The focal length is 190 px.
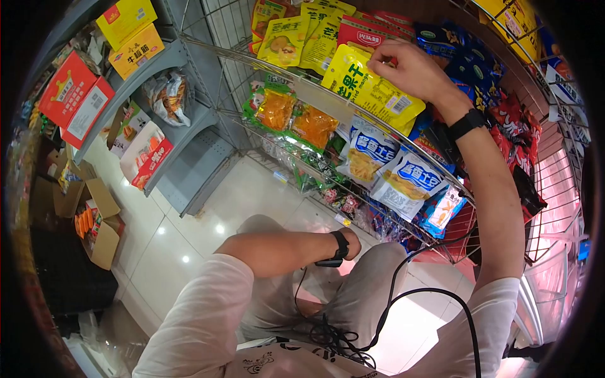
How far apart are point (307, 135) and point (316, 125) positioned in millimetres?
48

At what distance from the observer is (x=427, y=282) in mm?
910

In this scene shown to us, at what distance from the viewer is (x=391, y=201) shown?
515mm

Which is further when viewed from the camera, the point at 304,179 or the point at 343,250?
the point at 304,179

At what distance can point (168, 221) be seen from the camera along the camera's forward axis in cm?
92.6

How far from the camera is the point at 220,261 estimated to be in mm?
265

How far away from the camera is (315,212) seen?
98.4 centimetres

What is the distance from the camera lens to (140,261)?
84.4cm

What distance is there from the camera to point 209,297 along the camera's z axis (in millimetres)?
205

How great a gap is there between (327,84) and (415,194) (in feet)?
1.233

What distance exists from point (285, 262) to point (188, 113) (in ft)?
1.871

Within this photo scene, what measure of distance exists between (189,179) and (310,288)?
2.729 ft

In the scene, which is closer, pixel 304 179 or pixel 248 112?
pixel 248 112

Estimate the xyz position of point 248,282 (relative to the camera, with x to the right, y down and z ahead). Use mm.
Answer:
(-83, 145, 276)

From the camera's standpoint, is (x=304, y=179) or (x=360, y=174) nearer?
(x=360, y=174)

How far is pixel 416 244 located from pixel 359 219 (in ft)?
1.031

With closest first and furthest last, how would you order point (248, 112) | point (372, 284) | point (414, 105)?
point (414, 105), point (372, 284), point (248, 112)

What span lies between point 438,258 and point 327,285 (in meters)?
0.560

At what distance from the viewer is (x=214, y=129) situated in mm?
961

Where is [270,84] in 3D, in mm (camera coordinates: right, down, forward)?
(-97, -345, 556)

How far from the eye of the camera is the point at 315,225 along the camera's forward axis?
96.7 centimetres

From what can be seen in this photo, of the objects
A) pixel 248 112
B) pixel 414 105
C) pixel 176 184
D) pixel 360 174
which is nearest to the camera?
pixel 414 105

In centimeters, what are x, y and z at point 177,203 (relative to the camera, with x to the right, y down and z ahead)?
(-62.7, 6.5, 83.8)
